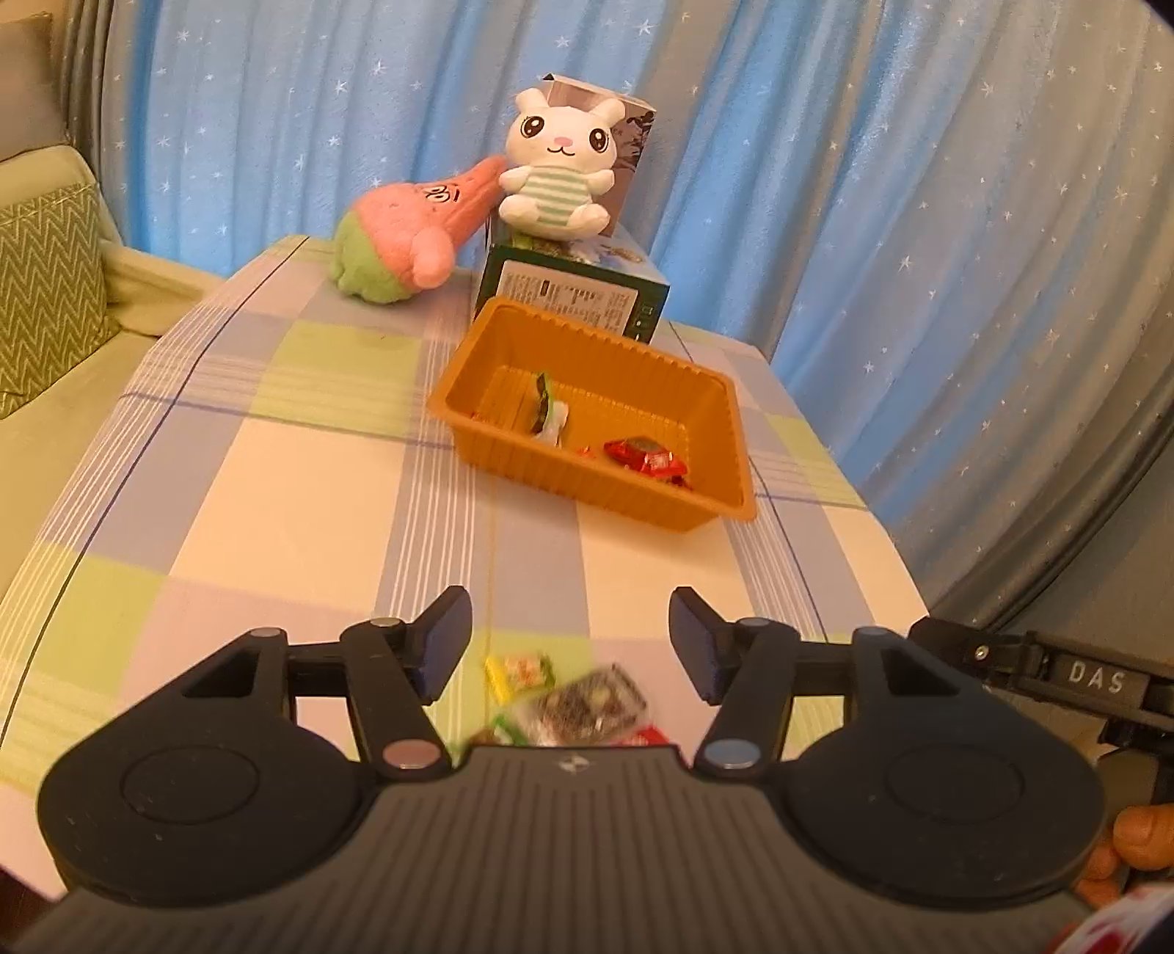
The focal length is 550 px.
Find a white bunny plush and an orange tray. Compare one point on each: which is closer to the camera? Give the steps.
White bunny plush: at (557, 175), depth ≈ 52.7 cm
Orange tray: at (507, 470), depth ≈ 44.8 cm
Comparison: 44.8 < 52.7
Answer: orange tray
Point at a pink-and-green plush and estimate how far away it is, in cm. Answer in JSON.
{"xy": [403, 235], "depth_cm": 56.3}
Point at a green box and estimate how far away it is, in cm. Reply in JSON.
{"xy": [577, 293], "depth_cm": 57.5}
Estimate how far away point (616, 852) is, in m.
0.045
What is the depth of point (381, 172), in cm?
81.8
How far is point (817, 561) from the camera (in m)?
0.503
